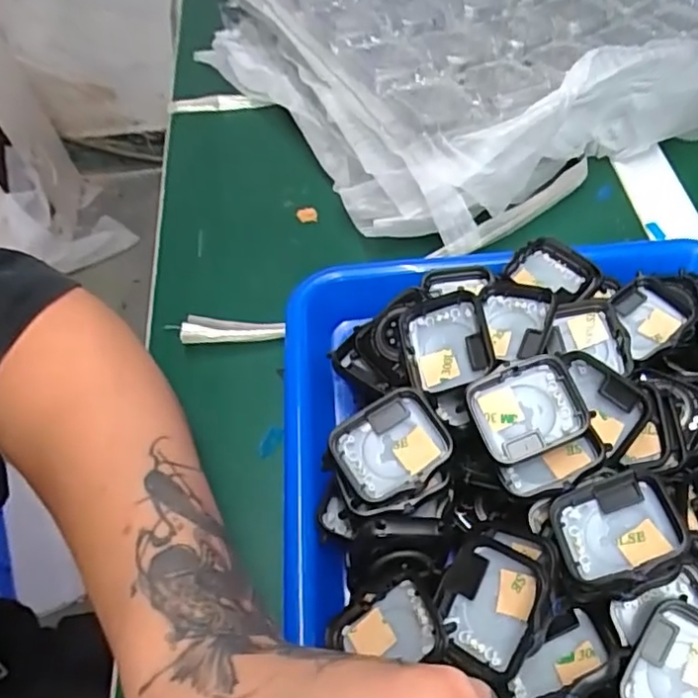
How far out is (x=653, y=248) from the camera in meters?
0.317

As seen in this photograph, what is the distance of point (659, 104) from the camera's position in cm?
37.7

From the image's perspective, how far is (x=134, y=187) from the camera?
1.663 meters

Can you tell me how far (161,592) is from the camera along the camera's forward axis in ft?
0.584

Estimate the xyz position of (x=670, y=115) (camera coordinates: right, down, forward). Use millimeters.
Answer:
(219, -156, 387)

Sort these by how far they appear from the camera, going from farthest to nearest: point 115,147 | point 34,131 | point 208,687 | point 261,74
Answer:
point 115,147 > point 34,131 > point 261,74 > point 208,687

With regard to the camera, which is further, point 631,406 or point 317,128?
point 317,128

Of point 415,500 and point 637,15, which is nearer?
point 415,500

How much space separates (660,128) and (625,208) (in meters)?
0.061

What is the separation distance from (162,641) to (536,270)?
236 millimetres

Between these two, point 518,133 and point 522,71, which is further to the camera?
point 522,71

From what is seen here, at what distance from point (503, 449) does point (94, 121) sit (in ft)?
5.217

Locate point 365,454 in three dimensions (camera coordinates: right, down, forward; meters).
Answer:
(0.009, 0.044, 0.244)

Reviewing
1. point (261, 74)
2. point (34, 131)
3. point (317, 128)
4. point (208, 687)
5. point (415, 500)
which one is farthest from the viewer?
point (34, 131)

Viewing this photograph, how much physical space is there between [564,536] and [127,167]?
1648mm

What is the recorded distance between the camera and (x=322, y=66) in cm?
41.2

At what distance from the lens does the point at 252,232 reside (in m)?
0.412

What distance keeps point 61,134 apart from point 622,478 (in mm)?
1679

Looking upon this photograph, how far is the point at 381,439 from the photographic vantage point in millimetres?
246

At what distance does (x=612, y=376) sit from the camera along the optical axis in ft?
0.755

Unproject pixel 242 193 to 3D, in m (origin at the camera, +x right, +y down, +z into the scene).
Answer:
(-0.065, -0.103, 0.440)

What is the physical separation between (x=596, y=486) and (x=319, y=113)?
0.310 metres

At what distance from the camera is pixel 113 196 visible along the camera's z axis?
165.1cm
